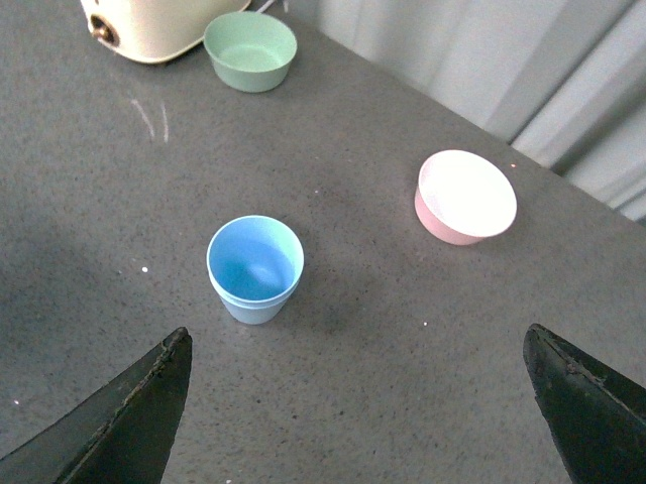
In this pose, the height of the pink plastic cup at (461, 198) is 44 millimeters.
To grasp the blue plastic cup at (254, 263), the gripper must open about 77 millimeters.
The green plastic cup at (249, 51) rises 43 millimeters from the countertop.
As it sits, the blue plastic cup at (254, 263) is 96 millimeters tall.
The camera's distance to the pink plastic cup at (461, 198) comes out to 513 millimeters.
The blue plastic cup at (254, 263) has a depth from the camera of 386 millimeters.
